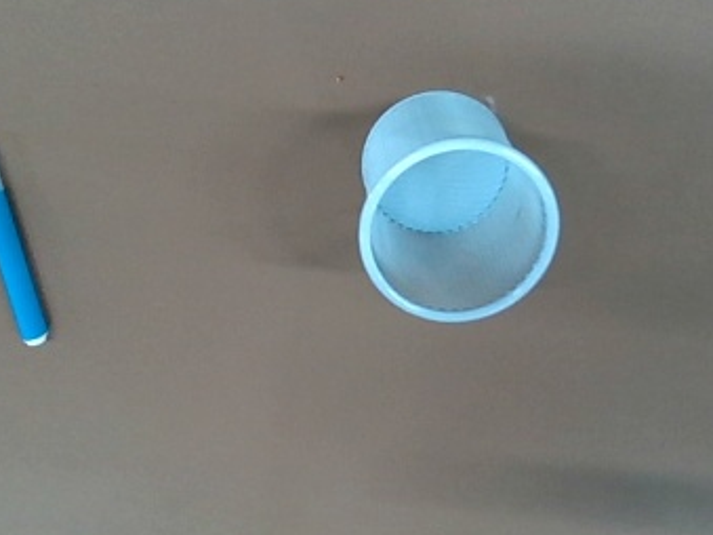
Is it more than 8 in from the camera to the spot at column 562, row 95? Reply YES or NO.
YES
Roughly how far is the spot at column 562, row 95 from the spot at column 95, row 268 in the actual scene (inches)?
11.1
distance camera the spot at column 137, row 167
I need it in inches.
17.8
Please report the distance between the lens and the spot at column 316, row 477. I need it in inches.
21.7
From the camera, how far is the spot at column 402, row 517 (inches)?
22.4
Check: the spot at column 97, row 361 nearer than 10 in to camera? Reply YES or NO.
NO
